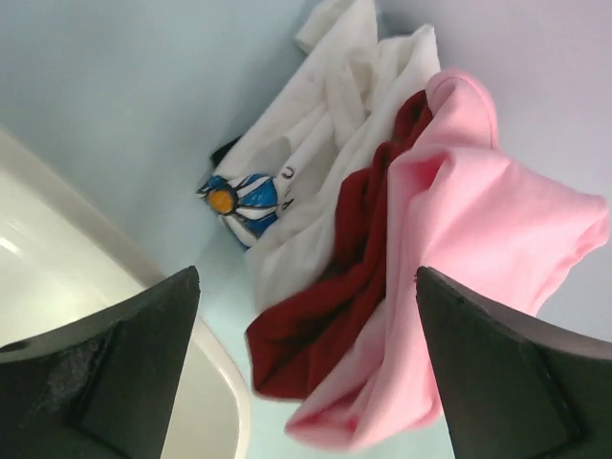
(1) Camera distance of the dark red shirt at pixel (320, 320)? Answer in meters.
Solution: 0.191 meters
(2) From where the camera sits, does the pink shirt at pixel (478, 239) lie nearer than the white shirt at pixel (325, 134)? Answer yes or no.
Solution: Yes
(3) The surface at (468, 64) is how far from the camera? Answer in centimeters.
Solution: 32.7 centimeters
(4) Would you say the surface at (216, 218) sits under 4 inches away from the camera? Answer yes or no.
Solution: No
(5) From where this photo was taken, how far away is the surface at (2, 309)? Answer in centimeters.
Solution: 16.0 centimeters
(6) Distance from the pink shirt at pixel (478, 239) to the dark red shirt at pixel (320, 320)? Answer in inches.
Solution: 3.4 inches
